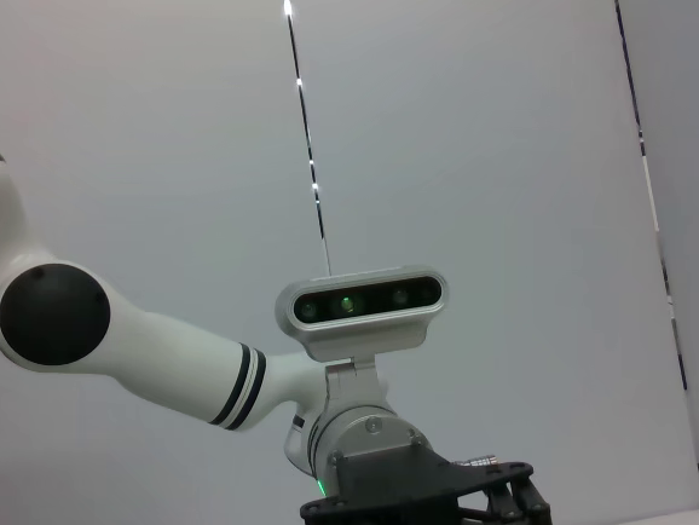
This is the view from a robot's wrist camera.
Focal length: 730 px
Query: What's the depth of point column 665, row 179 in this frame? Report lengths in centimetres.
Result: About 89.9cm
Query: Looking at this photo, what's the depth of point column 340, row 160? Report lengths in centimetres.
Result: About 90.2cm
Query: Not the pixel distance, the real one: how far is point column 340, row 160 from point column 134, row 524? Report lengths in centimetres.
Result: About 49.1cm
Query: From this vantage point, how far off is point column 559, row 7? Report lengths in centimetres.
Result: About 94.4cm
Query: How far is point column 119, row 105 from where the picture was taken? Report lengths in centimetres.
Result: About 87.1cm
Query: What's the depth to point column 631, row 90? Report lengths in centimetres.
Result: About 94.3cm
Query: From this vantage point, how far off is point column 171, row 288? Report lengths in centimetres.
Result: About 86.1cm
